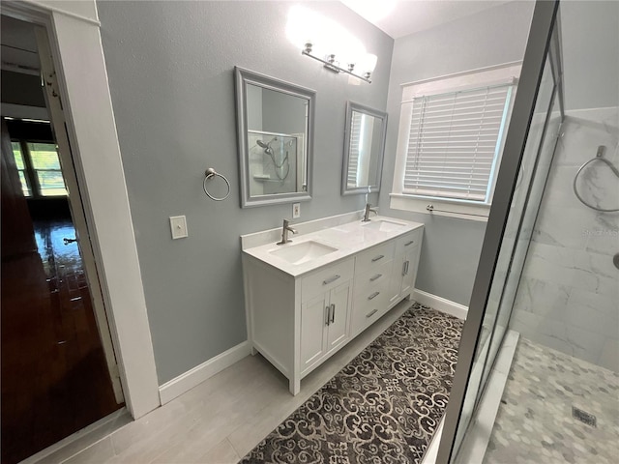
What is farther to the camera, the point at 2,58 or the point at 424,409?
the point at 2,58

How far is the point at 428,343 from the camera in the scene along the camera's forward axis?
1968 millimetres

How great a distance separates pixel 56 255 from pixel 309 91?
170 inches

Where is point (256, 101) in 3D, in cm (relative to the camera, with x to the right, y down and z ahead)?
(-32, -79, 149)

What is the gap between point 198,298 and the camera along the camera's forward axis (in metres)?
1.49

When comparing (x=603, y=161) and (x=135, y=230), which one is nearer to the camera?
(x=135, y=230)

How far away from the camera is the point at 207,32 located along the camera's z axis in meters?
1.23

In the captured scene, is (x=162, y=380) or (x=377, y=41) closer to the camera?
(x=162, y=380)

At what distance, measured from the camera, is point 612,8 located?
1292 mm

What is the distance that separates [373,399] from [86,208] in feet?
5.89

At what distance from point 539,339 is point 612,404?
49 cm

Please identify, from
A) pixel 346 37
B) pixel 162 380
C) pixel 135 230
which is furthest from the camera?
pixel 346 37

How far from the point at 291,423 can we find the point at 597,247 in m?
2.20

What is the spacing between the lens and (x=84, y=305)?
2.37 meters

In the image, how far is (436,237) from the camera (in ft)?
7.66

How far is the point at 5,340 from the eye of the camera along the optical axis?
73.5 inches

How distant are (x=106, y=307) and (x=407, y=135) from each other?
257cm

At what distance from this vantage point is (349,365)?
1.73m

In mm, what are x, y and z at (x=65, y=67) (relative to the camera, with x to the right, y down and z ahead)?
(-903, -610, 917)

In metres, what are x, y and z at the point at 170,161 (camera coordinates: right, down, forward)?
(-0.69, -0.35, 1.24)

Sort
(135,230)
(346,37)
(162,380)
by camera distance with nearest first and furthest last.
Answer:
(135,230), (162,380), (346,37)

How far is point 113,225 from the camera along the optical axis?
112 cm

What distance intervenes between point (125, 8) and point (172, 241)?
101 cm
